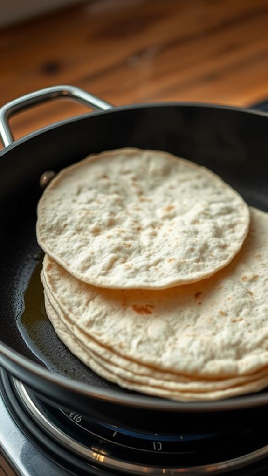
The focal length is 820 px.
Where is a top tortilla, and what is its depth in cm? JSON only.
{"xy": [140, 220], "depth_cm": 66.5}
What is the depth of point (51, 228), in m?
0.645
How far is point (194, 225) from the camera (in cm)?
65.6
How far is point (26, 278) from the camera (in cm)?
67.4
